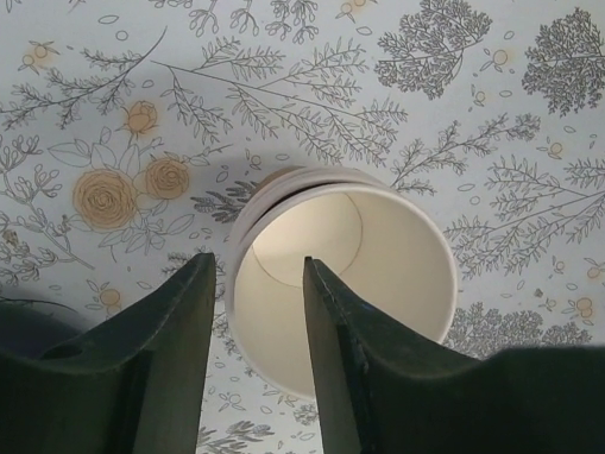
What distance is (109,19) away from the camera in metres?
0.25

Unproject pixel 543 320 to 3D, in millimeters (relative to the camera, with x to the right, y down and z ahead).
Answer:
(173, 67, 350)

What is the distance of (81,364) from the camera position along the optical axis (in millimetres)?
65

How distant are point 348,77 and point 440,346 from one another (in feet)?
0.76

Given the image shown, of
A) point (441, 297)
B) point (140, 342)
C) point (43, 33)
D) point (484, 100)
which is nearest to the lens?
point (140, 342)

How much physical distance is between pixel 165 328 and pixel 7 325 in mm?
216

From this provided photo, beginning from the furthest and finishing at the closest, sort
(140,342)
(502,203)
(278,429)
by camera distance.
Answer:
(278,429) → (502,203) → (140,342)

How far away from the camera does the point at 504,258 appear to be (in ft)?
1.09

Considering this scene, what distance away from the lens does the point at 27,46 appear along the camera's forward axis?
251mm

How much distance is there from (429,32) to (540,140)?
0.10 metres

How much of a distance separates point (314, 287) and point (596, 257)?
0.977 ft

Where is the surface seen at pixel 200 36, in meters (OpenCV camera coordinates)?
(-0.060, -0.111, 0.264)

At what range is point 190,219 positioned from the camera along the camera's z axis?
0.29 m

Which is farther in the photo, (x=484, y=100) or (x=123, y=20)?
(x=484, y=100)

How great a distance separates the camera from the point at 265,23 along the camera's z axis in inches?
10.55

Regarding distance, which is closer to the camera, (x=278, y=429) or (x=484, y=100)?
(x=484, y=100)

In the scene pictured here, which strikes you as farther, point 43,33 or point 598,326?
point 598,326

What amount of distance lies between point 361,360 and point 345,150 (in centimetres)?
23.2

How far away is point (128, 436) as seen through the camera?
60 millimetres

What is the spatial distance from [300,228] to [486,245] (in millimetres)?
152

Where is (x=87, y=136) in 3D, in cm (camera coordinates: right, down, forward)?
(-13.0, -5.5, 26.9)

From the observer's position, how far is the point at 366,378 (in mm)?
69

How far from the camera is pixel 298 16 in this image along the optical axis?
27.0 cm
